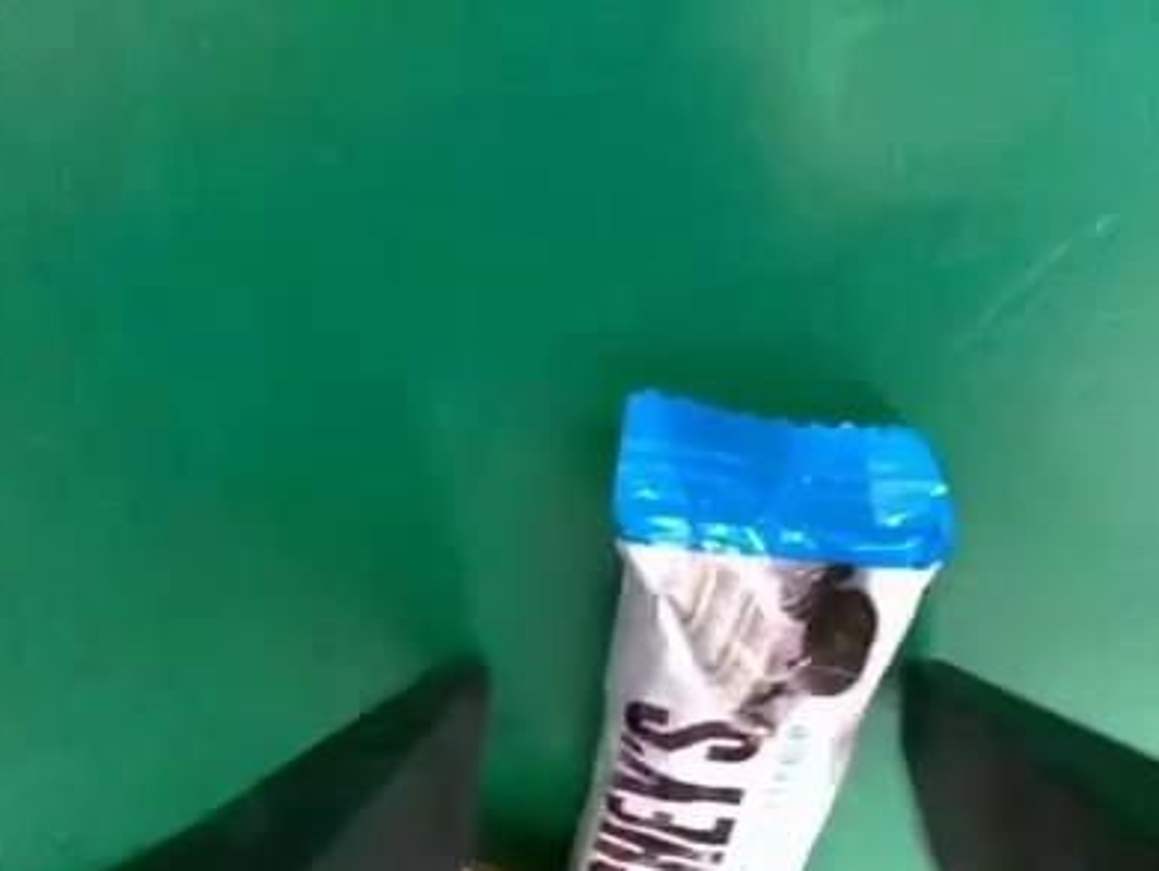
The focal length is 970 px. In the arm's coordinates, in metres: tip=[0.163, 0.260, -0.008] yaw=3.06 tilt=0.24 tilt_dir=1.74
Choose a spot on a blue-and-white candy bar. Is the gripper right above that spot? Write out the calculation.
Blue-and-white candy bar: at (744, 729)
Going straight down, the gripper lands at: (708, 706)
Offset right in the image ≈ 0.001 m
Offset up in the image ≈ 0.008 m, after correcting for the viewing angle (in raw pixels, the point is below the landing spot)
Image right, in the arm's axes = (cos(yaw), sin(yaw)) = (cos(3.06), sin(3.06)) = (-0.997, 0.082)
Image up, in the arm's axes = (-sin(yaw), cos(yaw)) = (-0.082, -0.997)
Move = offset right × image right + offset up × image up = 0.001 × (-0.997, 0.082) + 0.008 × (-0.082, -0.997) = (-0.002, -0.008) m
Target = tip + move = (0.163, 0.260) + (-0.002, -0.008) = (0.161, 0.252) m
Length of the move = √((-0.002)² + (-0.008)²) = 0.008 m
Lined up (within 0.02 m)? 0.008 < 0.02, so yes
